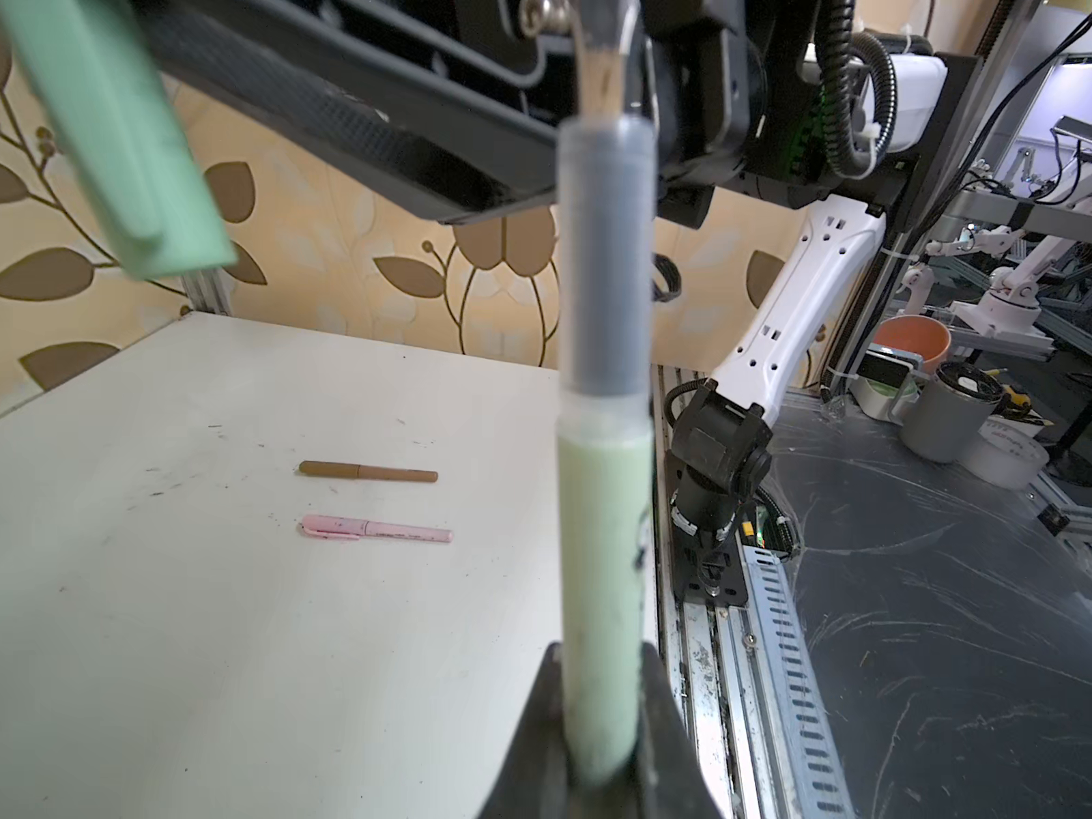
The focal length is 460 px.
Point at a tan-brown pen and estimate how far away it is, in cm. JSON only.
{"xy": [368, 471], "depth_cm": 48.6}
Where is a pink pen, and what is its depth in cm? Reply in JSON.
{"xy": [376, 529], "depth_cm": 43.7}
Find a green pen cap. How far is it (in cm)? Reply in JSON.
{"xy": [117, 142], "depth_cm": 5.5}
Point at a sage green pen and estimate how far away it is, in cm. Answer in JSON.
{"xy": [603, 553], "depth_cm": 5.9}
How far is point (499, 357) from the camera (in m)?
0.78
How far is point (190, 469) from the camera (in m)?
0.47
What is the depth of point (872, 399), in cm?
71.6
